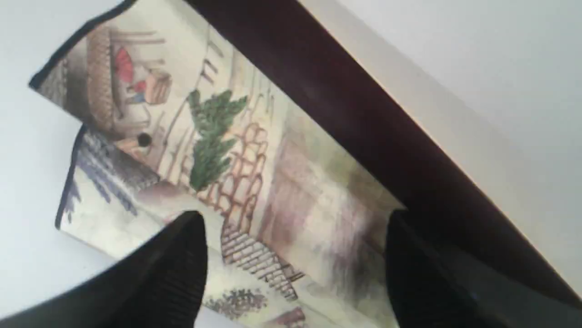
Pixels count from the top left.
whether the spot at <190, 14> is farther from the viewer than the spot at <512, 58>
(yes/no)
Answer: yes
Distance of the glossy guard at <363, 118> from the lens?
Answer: 4.8 in
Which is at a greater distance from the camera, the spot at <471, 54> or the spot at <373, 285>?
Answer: the spot at <373, 285>
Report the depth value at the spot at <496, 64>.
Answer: 4.2 in
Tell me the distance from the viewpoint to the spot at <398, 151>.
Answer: 4.7 in
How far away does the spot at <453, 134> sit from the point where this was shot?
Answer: 4.6 in
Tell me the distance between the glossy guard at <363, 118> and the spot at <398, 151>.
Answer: 0.6 in
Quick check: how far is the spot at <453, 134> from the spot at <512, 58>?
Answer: 1.0 in
